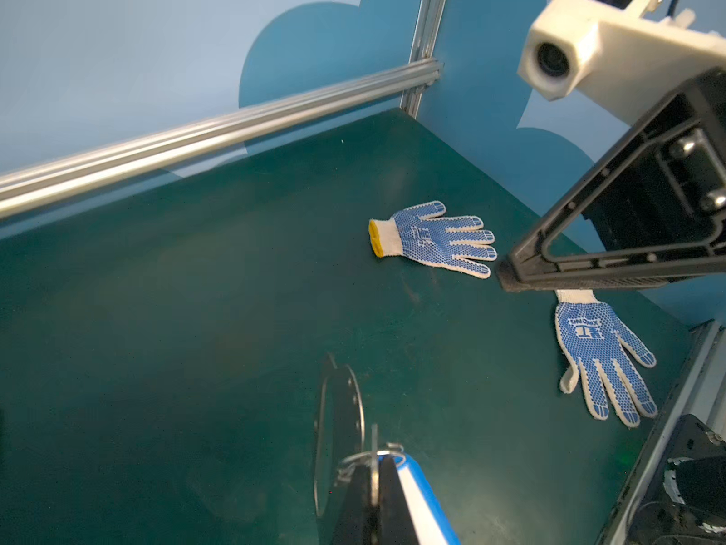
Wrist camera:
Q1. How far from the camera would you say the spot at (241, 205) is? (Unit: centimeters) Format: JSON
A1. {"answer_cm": 50.5}

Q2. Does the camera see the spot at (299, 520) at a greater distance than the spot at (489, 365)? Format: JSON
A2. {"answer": false}

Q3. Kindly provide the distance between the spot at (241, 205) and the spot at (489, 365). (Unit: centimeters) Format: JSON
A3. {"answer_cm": 43.8}

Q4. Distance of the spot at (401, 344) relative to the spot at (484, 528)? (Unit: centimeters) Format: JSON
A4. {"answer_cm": 20.7}

